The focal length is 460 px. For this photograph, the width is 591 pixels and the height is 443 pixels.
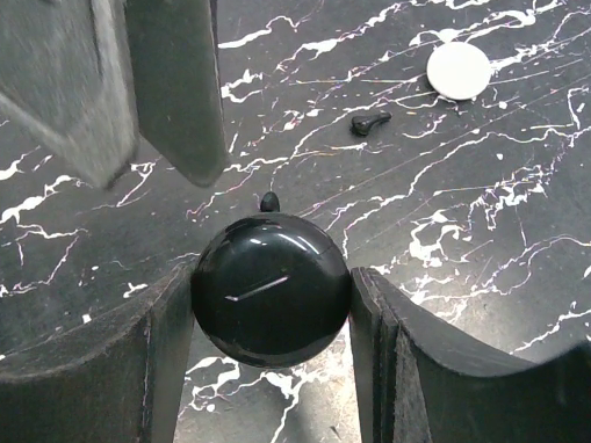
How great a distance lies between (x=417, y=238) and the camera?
1.047 feet

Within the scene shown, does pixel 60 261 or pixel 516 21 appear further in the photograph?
pixel 516 21

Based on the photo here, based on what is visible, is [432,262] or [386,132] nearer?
[432,262]

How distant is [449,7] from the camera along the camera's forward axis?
403mm

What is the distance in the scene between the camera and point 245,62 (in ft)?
1.227

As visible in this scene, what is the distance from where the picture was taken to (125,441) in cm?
8.4

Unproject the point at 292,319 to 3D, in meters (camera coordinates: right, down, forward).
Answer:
(-0.001, 0.029, 0.133)

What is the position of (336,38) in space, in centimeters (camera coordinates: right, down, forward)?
(3.4, -15.5, 38.5)

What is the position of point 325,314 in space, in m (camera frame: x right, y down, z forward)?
(0.009, 0.028, 0.135)

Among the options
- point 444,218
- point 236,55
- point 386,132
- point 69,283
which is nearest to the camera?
point 69,283

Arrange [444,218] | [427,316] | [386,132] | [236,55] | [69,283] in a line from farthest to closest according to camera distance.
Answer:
1. [236,55]
2. [386,132]
3. [444,218]
4. [69,283]
5. [427,316]

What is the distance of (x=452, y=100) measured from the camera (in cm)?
36.5

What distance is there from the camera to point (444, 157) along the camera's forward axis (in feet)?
1.131

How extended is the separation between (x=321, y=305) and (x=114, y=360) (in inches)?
2.65

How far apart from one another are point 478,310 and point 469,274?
25 mm

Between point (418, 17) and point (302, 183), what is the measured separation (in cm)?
19.4

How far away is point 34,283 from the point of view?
301 mm

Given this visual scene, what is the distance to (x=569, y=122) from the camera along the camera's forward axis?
0.360m

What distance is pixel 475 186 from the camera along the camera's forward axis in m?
0.336

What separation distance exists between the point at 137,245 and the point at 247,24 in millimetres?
210

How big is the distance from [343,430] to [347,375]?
0.032 metres

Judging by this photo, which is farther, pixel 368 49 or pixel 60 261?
pixel 368 49

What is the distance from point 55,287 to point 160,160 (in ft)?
0.369
